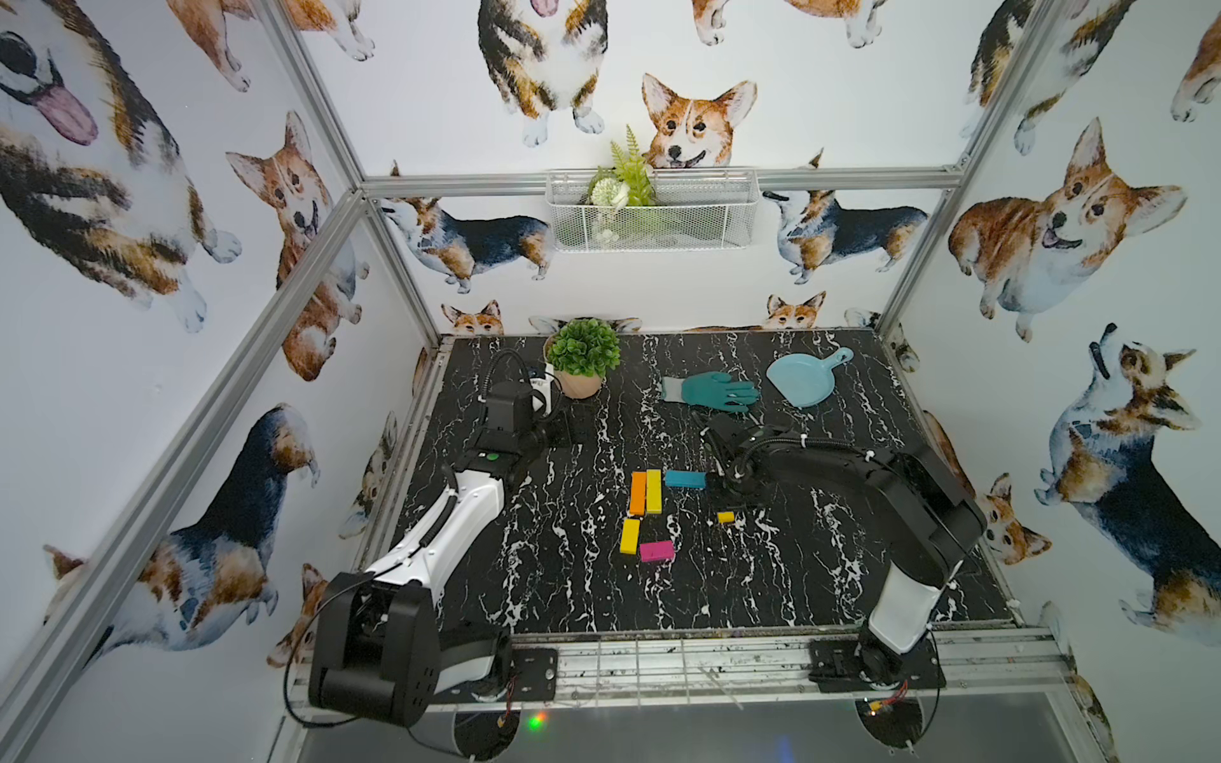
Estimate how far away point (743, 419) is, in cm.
107.2
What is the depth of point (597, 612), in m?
0.810
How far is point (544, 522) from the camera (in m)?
0.921
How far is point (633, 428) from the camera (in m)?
1.057
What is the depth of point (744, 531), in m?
0.904
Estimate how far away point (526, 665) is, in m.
0.762
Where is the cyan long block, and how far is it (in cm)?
(673, 479), 97.4 cm
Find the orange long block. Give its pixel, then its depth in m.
(638, 483), 0.960 m
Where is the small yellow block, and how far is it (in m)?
(631, 529), 0.900 m
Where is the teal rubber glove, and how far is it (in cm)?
(722, 391), 110.2 cm
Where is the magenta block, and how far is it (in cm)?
(655, 550), 87.7 cm
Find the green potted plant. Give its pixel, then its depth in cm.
(580, 358), 97.2 cm
